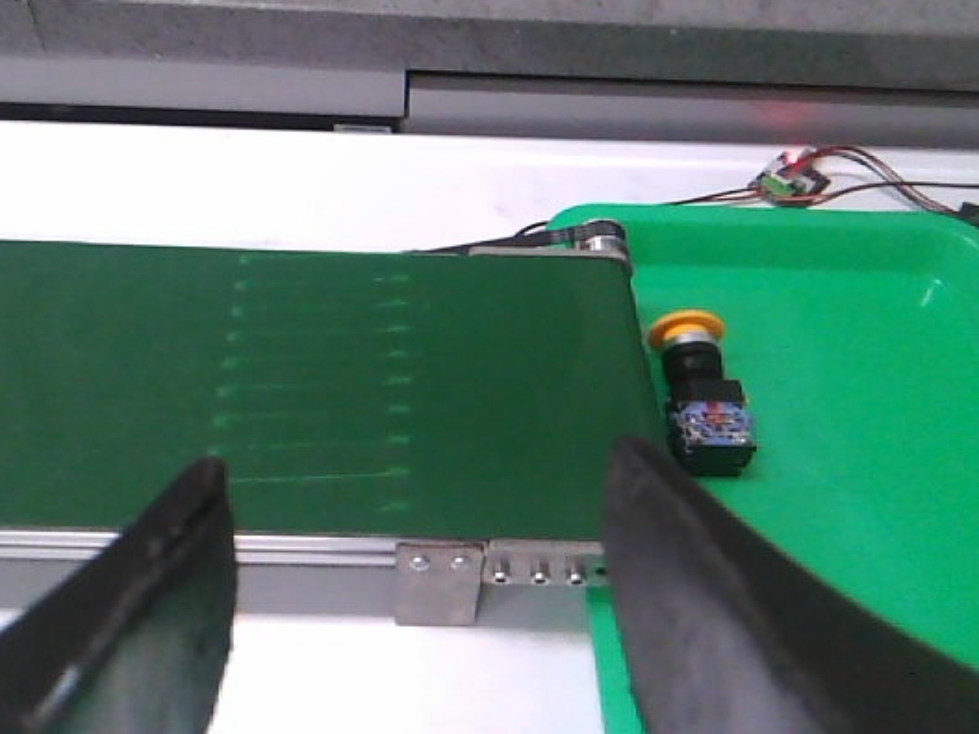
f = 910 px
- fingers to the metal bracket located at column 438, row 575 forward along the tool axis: 0.192 meters
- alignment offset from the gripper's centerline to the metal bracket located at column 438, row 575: 0.007 meters right, 0.165 meters down
